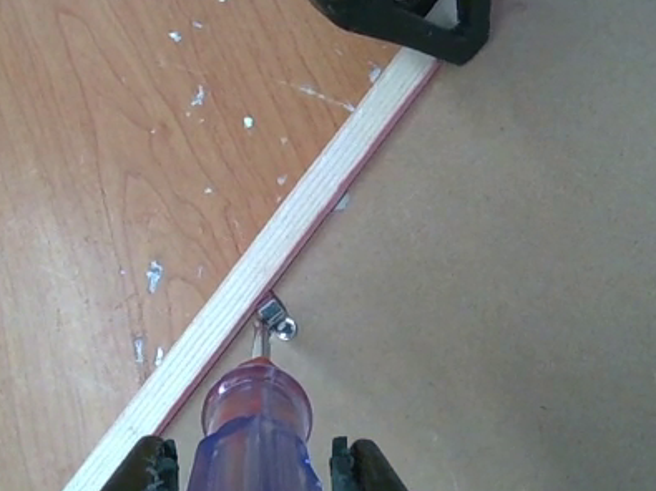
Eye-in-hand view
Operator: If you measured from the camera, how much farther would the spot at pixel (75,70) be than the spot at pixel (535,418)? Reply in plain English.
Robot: I'd say 5.7 cm.
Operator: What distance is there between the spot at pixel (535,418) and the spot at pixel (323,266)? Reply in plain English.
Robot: Looks like 9.1 cm.
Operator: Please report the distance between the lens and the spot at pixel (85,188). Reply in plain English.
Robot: Estimated at 27.3 cm.
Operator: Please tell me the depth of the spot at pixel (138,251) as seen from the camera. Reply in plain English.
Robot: Somewhere near 26.4 cm.
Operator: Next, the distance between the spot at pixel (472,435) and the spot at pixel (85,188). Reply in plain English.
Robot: roughly 18.4 cm
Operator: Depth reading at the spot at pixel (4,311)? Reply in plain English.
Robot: I'd estimate 26.4 cm.
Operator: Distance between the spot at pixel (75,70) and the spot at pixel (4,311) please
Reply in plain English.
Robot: The distance is about 11.4 cm.
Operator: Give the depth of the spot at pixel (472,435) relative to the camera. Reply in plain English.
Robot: 23.3 cm or so.
